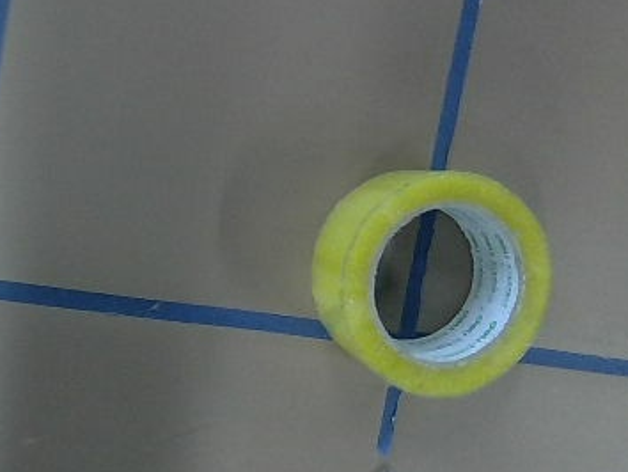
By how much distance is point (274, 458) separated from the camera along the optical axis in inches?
17.57

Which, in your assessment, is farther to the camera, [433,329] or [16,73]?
[433,329]

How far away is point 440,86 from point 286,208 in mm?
108

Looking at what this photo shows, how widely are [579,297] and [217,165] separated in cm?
22.5

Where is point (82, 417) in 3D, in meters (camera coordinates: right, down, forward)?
(-0.119, 0.094, 0.414)

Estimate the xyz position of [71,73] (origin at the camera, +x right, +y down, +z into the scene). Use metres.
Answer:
(-0.120, -0.081, 0.399)

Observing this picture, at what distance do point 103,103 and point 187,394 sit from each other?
15.7 cm

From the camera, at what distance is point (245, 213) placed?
43.1cm

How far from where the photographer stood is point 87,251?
1.338 ft

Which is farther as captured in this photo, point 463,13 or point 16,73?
point 463,13

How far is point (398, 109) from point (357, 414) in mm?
168

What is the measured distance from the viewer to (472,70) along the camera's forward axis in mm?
460

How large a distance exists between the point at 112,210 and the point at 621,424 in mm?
324

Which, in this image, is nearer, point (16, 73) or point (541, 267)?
point (16, 73)

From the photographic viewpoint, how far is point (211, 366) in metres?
0.432

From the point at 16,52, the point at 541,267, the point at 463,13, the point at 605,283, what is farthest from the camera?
the point at 605,283

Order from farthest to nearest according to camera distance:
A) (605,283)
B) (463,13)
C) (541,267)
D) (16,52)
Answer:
(605,283) → (463,13) → (541,267) → (16,52)

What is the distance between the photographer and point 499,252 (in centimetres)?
44.0

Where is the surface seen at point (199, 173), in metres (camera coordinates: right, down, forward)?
(-0.059, -0.033, 0.422)

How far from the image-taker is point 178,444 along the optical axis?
430mm

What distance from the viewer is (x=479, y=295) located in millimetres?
461

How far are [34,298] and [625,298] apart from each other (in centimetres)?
33.6

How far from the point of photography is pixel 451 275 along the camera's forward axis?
0.469 m
